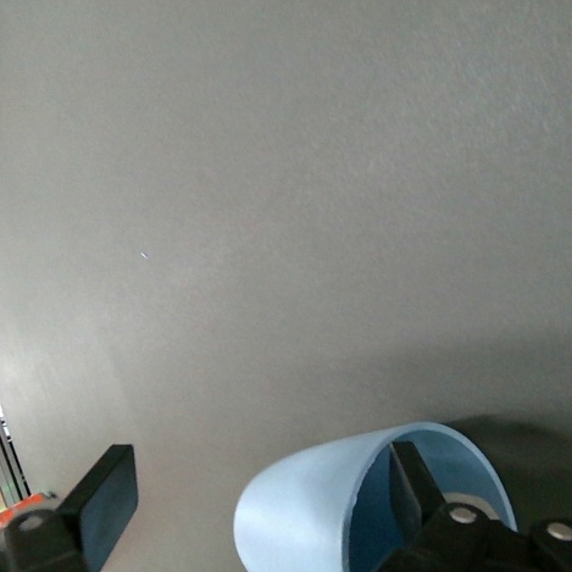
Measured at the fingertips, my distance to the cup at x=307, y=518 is 2 cm.
